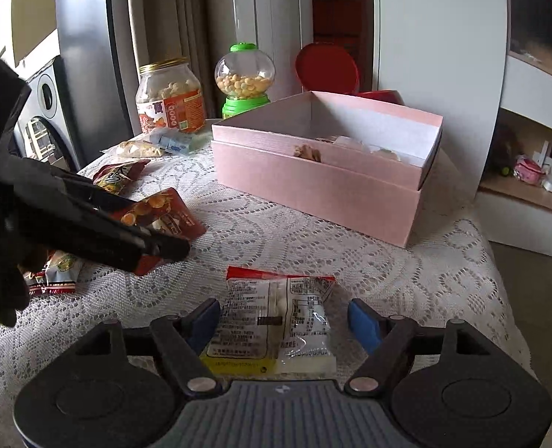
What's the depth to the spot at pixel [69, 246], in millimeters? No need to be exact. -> 102
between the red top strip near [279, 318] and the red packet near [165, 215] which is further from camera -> red packet
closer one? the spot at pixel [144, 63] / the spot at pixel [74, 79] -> spot at pixel [144, 63]
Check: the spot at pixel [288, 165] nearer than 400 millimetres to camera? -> yes
